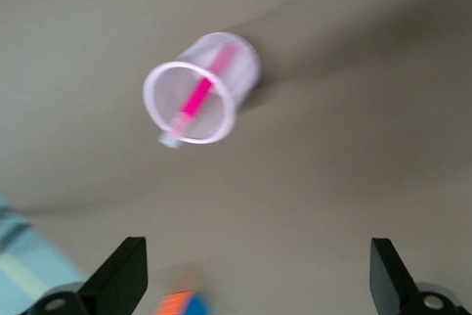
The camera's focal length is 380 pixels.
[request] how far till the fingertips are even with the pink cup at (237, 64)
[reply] The pink cup at (237, 64): 22.7cm.
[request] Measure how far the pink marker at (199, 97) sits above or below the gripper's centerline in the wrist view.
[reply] It's 4.8cm up.
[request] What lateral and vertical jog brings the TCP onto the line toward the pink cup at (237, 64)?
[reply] The offset is 3.7cm left and 8.2cm up.
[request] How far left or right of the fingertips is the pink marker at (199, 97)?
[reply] Around 7.8cm left.
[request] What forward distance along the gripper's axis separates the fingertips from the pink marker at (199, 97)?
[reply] Roughly 23.5cm.
